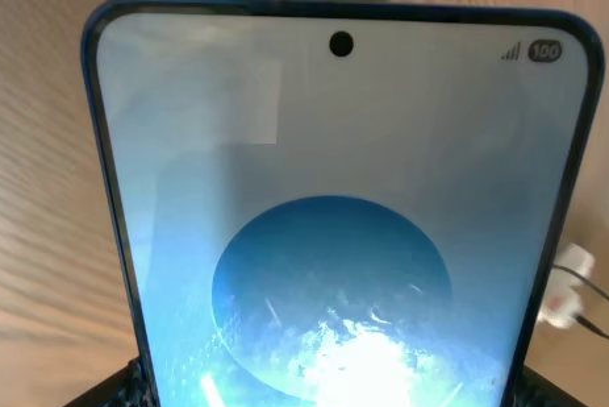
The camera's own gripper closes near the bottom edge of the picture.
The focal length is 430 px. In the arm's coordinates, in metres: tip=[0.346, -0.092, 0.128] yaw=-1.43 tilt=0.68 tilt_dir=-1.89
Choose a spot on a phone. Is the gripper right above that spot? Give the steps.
Phone: at (341, 140)
Where the gripper would land: (326, 389)
Offset right in the picture ≈ 0.009 m
Offset up in the picture ≈ 0.055 m
Picture right, in the arm's axes = (cos(yaw), sin(yaw)) = (cos(-1.43), sin(-1.43)) = (0.140, -0.990)
Picture up, in the arm's axes = (-sin(yaw), cos(yaw)) = (0.990, 0.140)
Move = offset right × picture right + offset up × picture up = 0.009 × (0.140, -0.990) + 0.055 × (0.990, 0.140) = (0.056, -0.001) m
Target = tip + move = (0.346, -0.092) + (0.056, -0.001) = (0.402, -0.093) m
Length of the move = √(0.056² + (-0.001)²) = 0.056 m
Lined up (within 0.02 m)? 0.056 ≥ 0.02, so no
